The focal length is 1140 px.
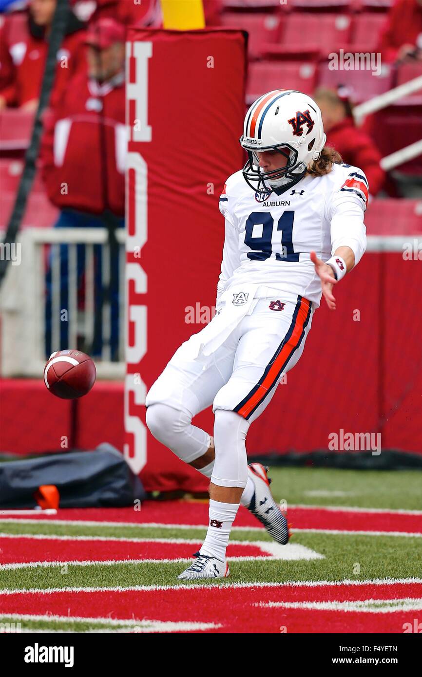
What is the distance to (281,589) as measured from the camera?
3873mm

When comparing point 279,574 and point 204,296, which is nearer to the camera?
point 279,574

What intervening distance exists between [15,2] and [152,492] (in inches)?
332

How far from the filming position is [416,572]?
13.8ft

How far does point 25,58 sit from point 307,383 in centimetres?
548

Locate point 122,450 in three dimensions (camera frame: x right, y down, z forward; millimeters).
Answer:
(-592, 749, 7652)

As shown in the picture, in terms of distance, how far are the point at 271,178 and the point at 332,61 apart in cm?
656

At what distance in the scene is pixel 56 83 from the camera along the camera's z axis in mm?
10469

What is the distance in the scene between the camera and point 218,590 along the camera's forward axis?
381 centimetres

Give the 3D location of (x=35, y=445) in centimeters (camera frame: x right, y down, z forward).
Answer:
(-119, 73, 775)

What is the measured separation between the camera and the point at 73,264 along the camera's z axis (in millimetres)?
7996

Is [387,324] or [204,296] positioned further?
[387,324]

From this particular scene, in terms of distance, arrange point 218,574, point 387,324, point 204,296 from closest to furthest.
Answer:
point 218,574 < point 204,296 < point 387,324

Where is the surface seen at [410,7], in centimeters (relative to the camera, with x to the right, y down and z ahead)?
(176, -292, 1009)

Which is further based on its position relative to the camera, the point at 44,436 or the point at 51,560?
the point at 44,436

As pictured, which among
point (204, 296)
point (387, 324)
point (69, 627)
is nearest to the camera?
point (69, 627)

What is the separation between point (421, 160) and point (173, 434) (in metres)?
6.14

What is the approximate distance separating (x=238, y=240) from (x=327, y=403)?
337cm

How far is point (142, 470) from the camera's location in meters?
6.13

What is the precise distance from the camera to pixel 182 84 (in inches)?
237

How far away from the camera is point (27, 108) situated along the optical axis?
1134 centimetres

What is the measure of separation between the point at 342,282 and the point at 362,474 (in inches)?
50.3
